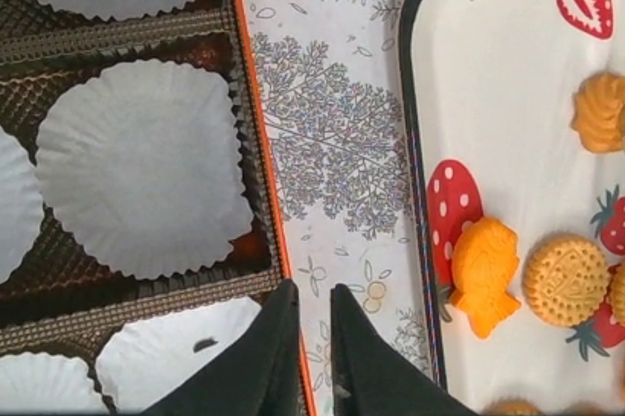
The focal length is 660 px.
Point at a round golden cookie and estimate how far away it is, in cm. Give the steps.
Location: (567, 276)
Edge pixels: (530, 307), (601, 254)
Size in the image = sqrt((601 - 530)^2 + (307 - 254)^2) = 89 px
Actual size: about 4.8 cm
Distance = focal length * actual size / size in the image = 660 * 4.8 / 89 = 35.6 cm
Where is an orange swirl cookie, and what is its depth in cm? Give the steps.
Location: (607, 89)
Edge pixels: (590, 151), (610, 73)
Size in the image = sqrt((610 - 590)^2 + (151 - 73)^2) = 81 px
Actual size: about 4.1 cm
Distance = focal length * actual size / size in the image = 660 * 4.1 / 81 = 33.4 cm
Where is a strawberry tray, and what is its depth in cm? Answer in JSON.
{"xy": [535, 12], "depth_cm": 32.7}
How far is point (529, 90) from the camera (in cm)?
33.3
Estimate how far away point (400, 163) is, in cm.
32.4
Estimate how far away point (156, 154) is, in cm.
28.1
